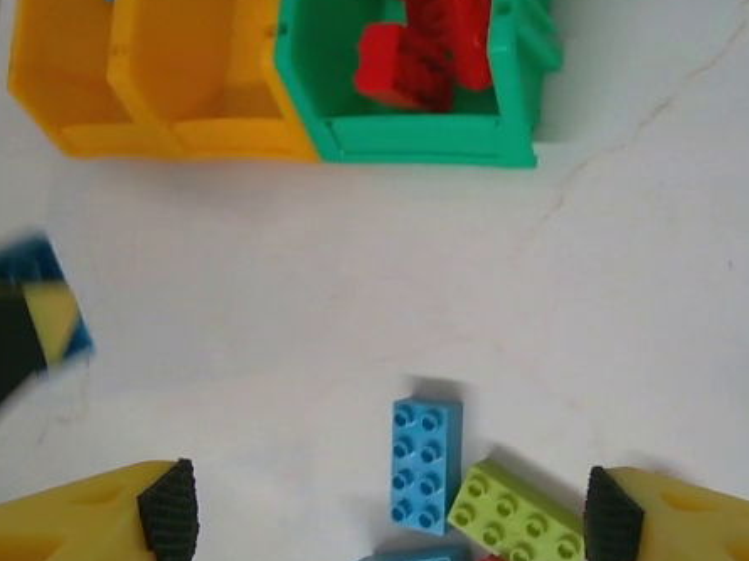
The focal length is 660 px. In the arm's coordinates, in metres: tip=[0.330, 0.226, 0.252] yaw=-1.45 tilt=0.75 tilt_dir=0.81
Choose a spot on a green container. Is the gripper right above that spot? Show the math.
Green container: at (419, 137)
Where the gripper would land: (659, 374)
Error right in the picture ≈ -0.099 m
Error up in the picture ≈ 0.113 m
Picture right, in the arm's axes = (cos(yaw), sin(yaw)) = (cos(-1.45), sin(-1.45)) = (0.121, -0.993)
Picture up, in the arm's axes = (-sin(yaw), cos(yaw)) = (0.993, 0.121)
Move = error right × picture right + error up × picture up = -0.099 × (0.121, -0.993) + 0.113 × (0.993, 0.121) = (0.100, 0.112) m
Target = tip + move = (0.330, 0.226) + (0.100, 0.112) = (0.430, 0.338) m
Length of the move = √(0.100² + 0.112²) = 0.150 m
Lined up (within 0.02 m)? 0.150 ≥ 0.02, so no
